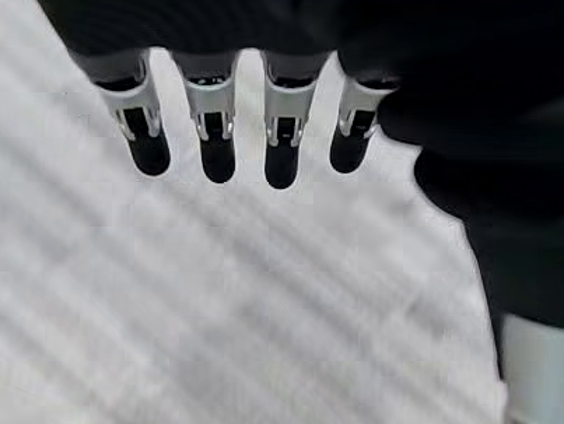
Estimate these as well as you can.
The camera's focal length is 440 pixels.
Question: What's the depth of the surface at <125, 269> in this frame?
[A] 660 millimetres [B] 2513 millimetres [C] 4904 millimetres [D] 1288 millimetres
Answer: A

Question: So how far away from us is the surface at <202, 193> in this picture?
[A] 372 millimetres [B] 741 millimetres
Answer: B

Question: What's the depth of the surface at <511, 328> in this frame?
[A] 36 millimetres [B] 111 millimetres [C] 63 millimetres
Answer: C

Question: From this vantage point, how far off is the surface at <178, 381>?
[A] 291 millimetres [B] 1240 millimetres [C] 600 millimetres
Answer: C

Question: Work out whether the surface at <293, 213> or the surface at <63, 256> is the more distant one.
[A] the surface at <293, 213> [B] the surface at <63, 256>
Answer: A

